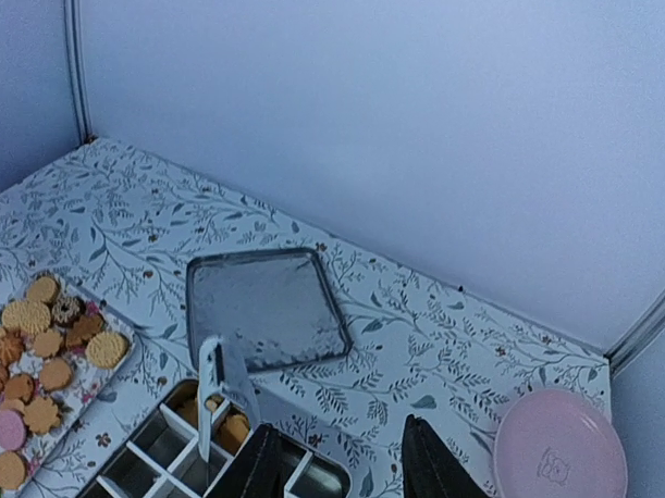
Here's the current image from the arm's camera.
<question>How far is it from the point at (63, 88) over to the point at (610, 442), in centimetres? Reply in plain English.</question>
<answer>The point at (63, 88) and the point at (610, 442) sit about 117.0 centimetres from each other.</answer>
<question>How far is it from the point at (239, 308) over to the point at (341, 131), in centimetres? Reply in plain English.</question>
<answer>The point at (239, 308) and the point at (341, 131) sit about 27.2 centimetres from each other.</answer>
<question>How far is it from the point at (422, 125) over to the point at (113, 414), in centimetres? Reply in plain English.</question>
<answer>The point at (422, 125) and the point at (113, 414) sit about 48.9 centimetres from each other.</answer>
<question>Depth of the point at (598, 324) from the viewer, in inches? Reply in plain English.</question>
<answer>The point at (598, 324) appears at a camera distance of 18.6 inches.</answer>
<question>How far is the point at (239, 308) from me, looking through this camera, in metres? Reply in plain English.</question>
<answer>Along the camera's viewing axis, the point at (239, 308) is 0.443 metres out.</answer>
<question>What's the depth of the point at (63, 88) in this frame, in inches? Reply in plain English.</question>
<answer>From the viewpoint of this photo, the point at (63, 88) is 24.8 inches away.</answer>
